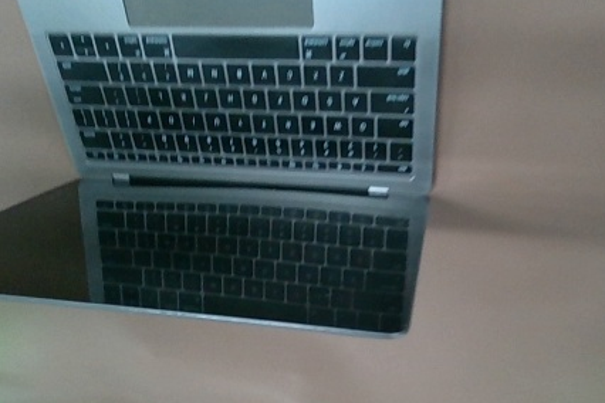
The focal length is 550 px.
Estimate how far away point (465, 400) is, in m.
0.556
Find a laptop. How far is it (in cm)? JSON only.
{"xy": [240, 67], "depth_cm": 39.4}
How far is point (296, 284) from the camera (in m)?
0.302
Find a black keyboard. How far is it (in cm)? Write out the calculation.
Position in the image: (313, 102)
Edges: (69, 103), (414, 105)
Size in pixels = √((414 - 69)² + (105 - 103)²) = 345 px
True size ≈ 27.2 cm
Depth = focal length × true size / size in pixels = 550 × 27.2 / 345 = 43.4 cm
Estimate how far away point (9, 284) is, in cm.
29.9
